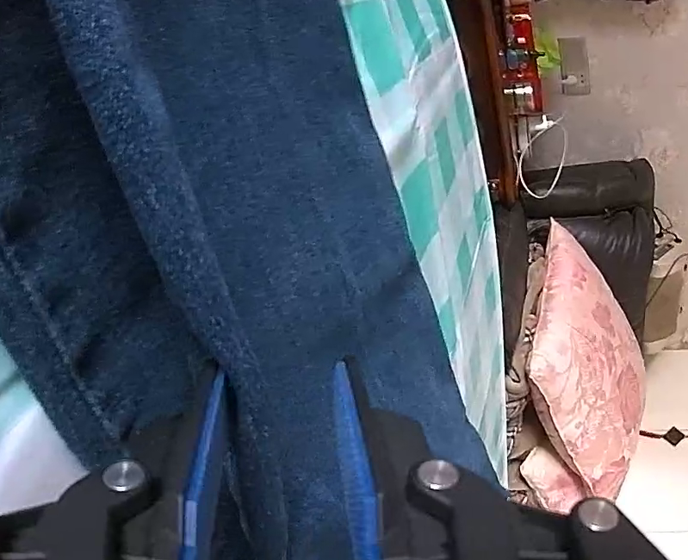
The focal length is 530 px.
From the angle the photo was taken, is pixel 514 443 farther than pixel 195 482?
Yes

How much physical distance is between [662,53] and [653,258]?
0.604 m

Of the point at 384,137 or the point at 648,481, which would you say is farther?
the point at 648,481

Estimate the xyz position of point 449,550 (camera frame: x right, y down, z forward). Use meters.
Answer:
(0.016, 0.038, 0.066)

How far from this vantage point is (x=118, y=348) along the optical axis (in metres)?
0.111

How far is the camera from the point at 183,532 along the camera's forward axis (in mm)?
68

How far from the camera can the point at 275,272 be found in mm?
155

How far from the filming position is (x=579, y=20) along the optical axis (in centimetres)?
129.5

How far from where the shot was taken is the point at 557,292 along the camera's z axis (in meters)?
1.124

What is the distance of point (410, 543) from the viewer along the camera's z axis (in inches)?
2.72

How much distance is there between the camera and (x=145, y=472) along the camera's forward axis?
7.5 cm

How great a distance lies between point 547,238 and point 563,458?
0.555 meters

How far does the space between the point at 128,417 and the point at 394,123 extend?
0.239 m

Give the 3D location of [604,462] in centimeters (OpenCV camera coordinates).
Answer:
(60.7, 42.1, 106.8)

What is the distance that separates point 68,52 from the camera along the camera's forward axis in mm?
90

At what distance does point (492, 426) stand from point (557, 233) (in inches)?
29.76

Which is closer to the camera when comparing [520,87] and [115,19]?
[115,19]

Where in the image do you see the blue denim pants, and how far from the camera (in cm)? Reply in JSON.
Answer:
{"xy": [151, 90], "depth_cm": 11.0}
